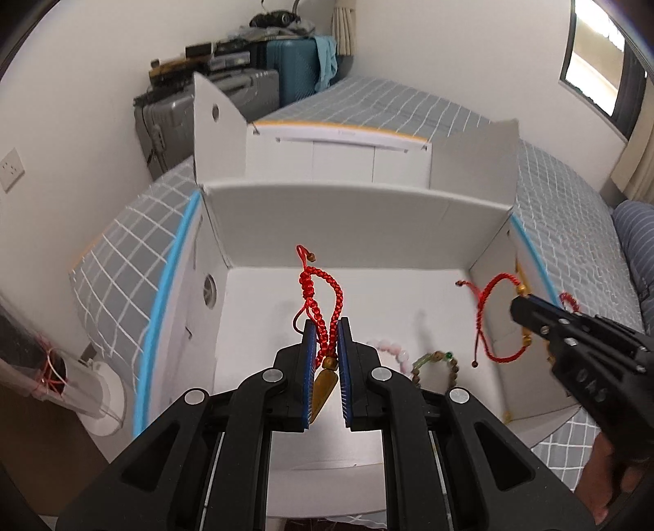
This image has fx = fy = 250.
For this image, determine the depth of the open white cardboard box at (348, 213). Tell me briefly.

About 23.2 cm from the camera.

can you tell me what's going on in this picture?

a black gripper is holding a red braided cord with a gold-coloured piece over an open white box on a bed, with a few bracelets and some luggage also in view.

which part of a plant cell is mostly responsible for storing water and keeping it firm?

the central vacuole

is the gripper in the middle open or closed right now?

closed on a red cord

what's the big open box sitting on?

it's sitting on a bed with a grey checkered cover.

